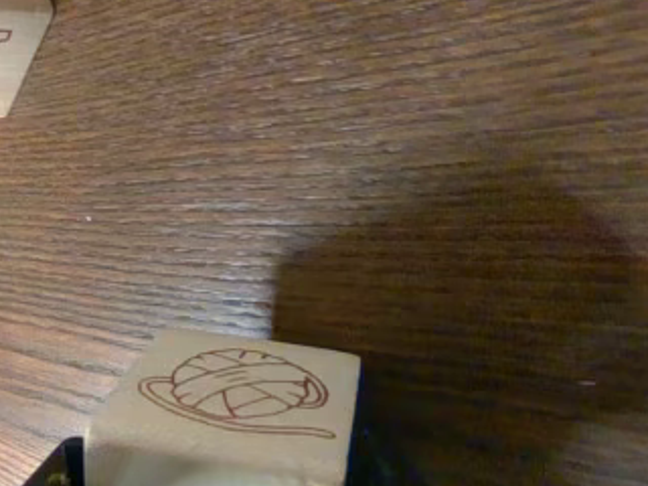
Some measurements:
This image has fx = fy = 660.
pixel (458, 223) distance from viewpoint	8.7cm
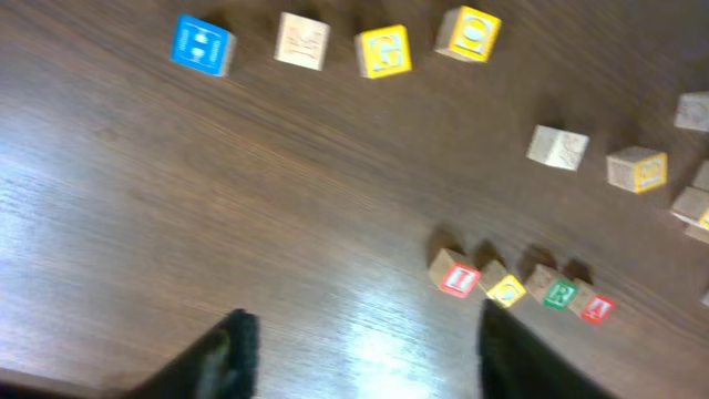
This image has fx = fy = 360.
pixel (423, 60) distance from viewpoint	28.7cm
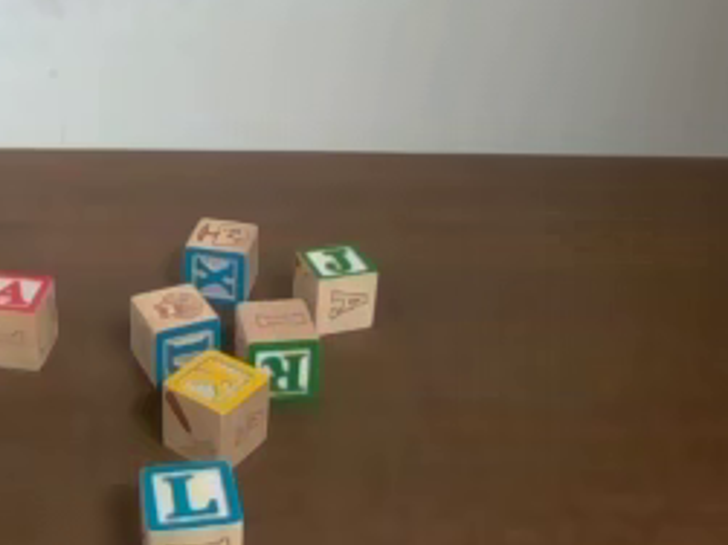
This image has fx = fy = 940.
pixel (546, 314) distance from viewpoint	48.1cm
